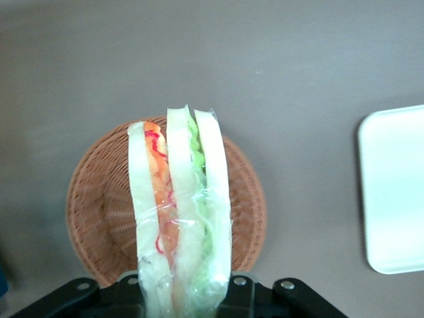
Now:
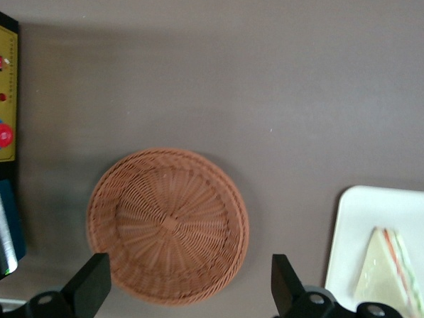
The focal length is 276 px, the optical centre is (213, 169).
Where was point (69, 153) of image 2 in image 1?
[32, 159]
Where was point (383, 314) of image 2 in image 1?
on the gripper
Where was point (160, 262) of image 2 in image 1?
hidden
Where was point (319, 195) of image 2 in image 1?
[334, 136]
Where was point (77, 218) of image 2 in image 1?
[62, 234]
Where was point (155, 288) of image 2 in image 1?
hidden
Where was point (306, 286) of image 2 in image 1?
[345, 245]
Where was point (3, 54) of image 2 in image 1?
out of view
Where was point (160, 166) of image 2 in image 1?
hidden
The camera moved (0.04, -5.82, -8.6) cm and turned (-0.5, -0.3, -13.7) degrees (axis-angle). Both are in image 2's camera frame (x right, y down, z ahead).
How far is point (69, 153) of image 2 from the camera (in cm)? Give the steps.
Same point in image 1: (32, 159)
Lens distortion: small
Corrected for the turn = (32, 159) rotated by (0.5, 0.3, 13.7) degrees = (42, 114)
Shift in y = 114 - 153 = -39 px
Pixels from centre = 114 - 169 = -55 px
Depth = (focal length * move down - pixels from centre * move ahead) / shift = (276 * (-5.82) - (-55) * (-8.6)) / (-39) = (-1606.32 - 473) / (-39) = -2079.32 / (-39) = 53.3 cm
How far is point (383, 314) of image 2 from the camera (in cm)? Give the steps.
Same point in image 1: it moves with the camera, so can't triangulate
Estimated depth ≈ 9.2 cm
